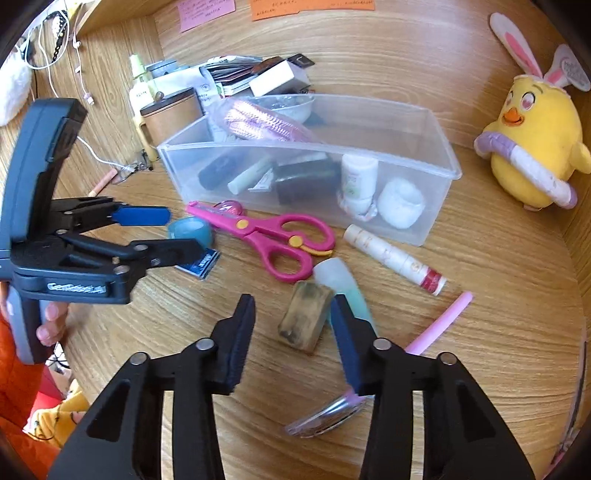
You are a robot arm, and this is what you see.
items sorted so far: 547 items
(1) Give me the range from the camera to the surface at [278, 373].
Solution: 11.9 cm or so.
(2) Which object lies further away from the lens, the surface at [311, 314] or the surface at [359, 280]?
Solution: That's the surface at [359, 280].
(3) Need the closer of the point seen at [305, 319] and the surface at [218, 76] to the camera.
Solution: That would be the point seen at [305, 319].
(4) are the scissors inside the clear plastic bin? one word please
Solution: no
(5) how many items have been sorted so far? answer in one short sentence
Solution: 547 items have been sorted so far.
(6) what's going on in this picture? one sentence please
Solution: black grippers reach over a wood-grain desk with a clear plastic bin, pink scissors, a glue stick and other small items, while a yellow plush chick with bunny ears sits in the corner.
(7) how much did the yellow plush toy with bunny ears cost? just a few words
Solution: can't tell from the photo
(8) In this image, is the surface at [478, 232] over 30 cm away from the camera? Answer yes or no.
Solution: No.
